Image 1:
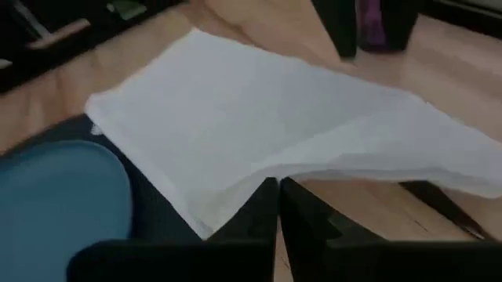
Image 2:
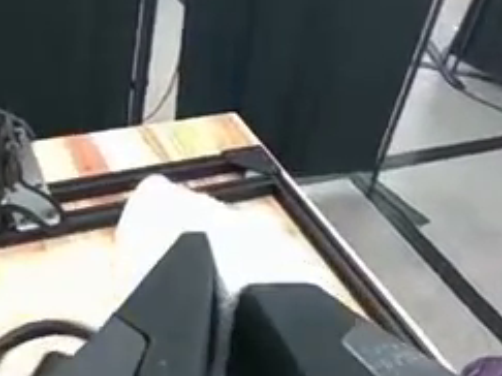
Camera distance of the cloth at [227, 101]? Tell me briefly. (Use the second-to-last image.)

Roughly 31.7 centimetres.

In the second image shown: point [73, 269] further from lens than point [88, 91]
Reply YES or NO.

NO

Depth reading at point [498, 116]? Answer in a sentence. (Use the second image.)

It's about 288.8 centimetres away.

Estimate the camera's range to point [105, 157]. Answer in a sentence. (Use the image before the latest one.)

Point [105, 157] sits about 28.4 centimetres away.

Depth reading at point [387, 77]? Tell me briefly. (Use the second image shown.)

Close to 205.5 centimetres.

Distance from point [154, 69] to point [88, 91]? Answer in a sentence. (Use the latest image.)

It's about 23.0 centimetres.

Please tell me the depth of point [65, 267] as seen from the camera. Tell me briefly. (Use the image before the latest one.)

Maybe 22.6 centimetres.

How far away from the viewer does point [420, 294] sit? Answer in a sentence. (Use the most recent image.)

That's 197.2 centimetres.

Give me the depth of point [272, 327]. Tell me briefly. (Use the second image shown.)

7.5 centimetres.

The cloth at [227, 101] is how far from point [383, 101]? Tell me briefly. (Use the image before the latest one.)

Approximately 17.5 centimetres.

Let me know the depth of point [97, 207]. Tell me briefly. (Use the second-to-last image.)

Roughly 25.6 centimetres.

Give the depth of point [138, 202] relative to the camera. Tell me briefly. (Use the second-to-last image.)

Estimated at 25.3 centimetres.

